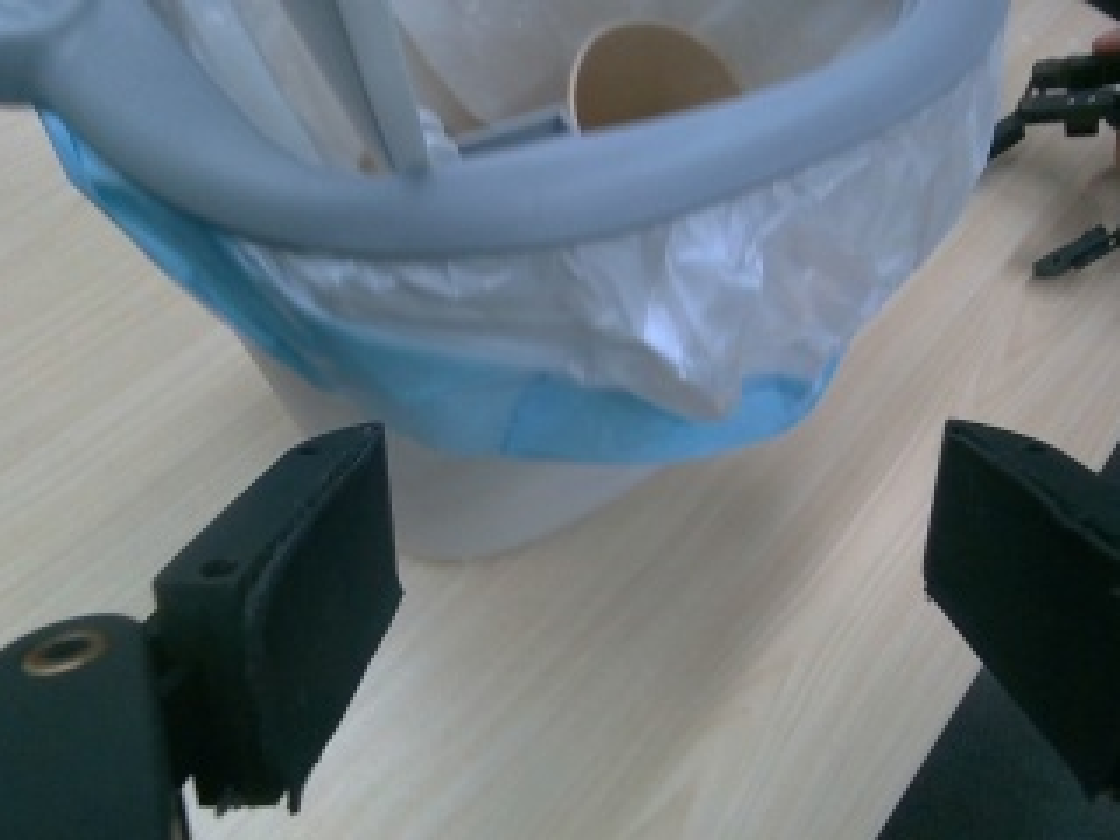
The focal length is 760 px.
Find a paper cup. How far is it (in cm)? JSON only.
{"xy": [652, 71], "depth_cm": 28.3}
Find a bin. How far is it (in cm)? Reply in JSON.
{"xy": [547, 194], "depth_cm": 11.9}
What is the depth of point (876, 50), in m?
0.141
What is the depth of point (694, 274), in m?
0.136
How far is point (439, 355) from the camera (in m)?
0.137
